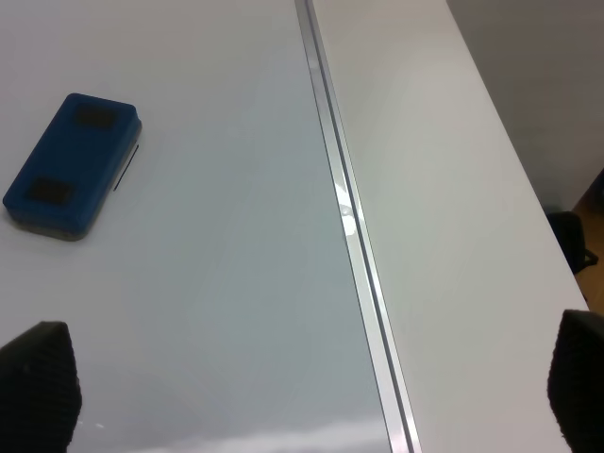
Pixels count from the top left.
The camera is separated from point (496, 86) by 96.7 cm.
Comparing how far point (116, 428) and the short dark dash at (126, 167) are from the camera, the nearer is point (116, 428).
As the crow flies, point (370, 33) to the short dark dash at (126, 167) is 29.1 cm.
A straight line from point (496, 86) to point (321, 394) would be 77.6 cm long.
